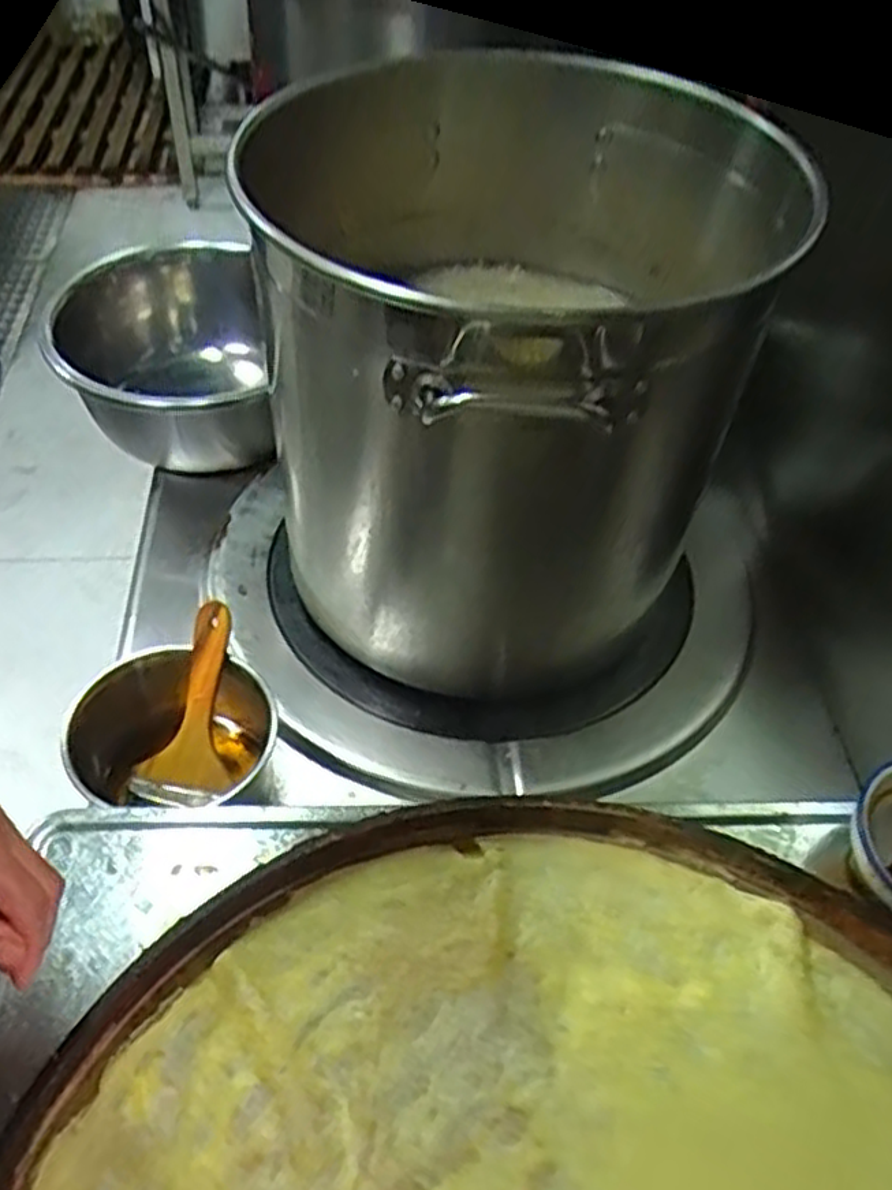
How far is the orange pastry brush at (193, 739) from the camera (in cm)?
72.2
